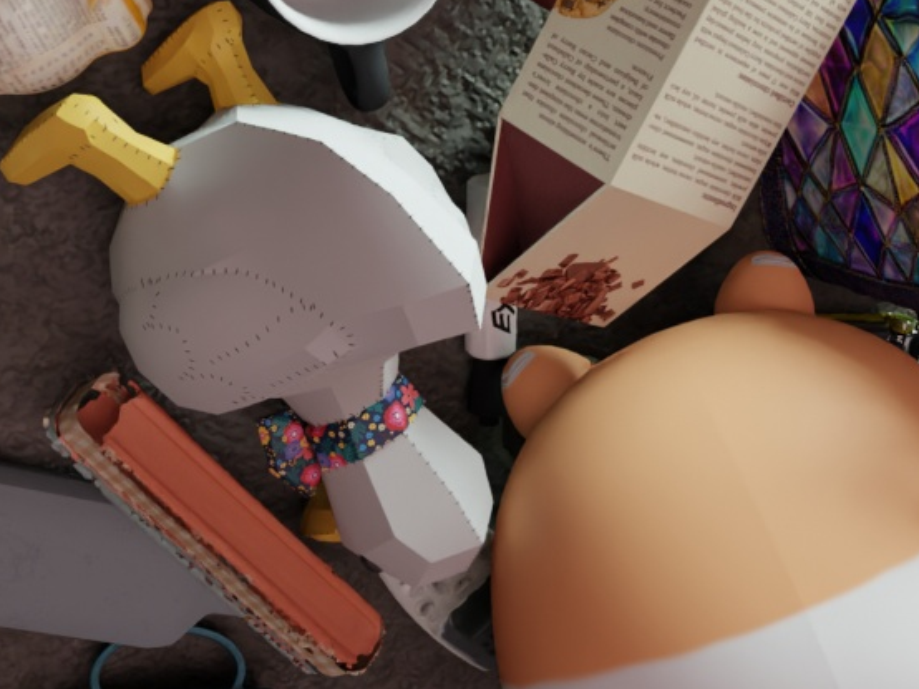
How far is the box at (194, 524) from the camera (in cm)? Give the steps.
Edges: (71, 394), (364, 671)
True span ≈ 18.0 cm
Span in the image = √((364 − 71)² + (671 − 394)²) = 403 px
Focal length ≈ 1520 px
Depth = focal length × true span ÷ span in the image = 1520 × 18.0 ÷ 403 = 67.9 cm
